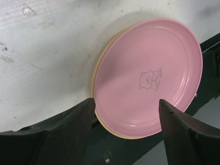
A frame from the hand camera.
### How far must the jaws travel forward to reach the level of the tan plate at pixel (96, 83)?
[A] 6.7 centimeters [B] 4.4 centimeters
B

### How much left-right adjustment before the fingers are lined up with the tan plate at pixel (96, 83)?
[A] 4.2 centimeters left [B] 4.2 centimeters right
A

